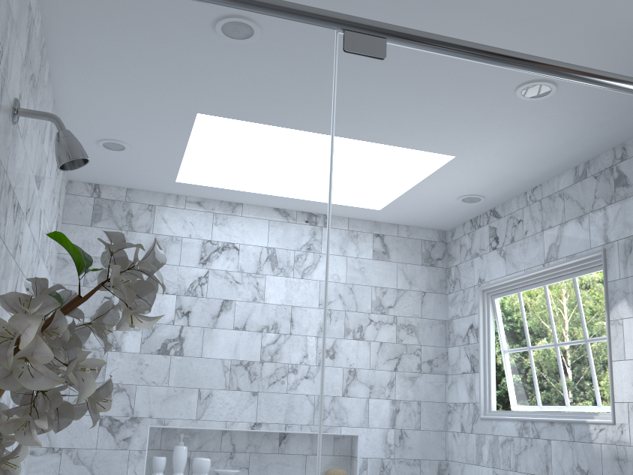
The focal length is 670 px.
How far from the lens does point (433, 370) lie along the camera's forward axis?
18.9ft

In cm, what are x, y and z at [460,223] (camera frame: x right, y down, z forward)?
(140, -13, 650)

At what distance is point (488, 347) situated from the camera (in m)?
5.59

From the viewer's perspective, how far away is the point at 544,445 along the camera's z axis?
15.3ft

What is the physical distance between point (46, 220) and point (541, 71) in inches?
194

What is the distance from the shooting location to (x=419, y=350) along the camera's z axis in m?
5.85

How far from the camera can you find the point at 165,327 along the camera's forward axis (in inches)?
227

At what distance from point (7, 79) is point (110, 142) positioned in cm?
116

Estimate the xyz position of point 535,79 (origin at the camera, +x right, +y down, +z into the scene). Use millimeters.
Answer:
(1838, -1319, 5637)

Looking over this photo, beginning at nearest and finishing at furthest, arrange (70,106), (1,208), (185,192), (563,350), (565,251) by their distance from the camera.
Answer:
(1,208) → (563,350) → (565,251) → (70,106) → (185,192)

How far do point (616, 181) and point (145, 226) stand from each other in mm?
4203

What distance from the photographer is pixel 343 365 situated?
569 cm

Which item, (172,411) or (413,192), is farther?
(413,192)

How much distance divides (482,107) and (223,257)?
8.77ft

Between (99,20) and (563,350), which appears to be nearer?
(563,350)

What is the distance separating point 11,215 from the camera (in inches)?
193

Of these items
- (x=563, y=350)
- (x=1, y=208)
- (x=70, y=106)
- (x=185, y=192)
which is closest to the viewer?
(x=1, y=208)

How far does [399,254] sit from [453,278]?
0.56 meters

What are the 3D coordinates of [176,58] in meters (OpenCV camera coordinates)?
(-1.21, -1.54, 5.75)

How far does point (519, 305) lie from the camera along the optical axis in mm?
5647

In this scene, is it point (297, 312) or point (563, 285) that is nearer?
point (563, 285)

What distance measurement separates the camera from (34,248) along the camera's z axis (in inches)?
208

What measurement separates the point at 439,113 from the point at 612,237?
174 cm
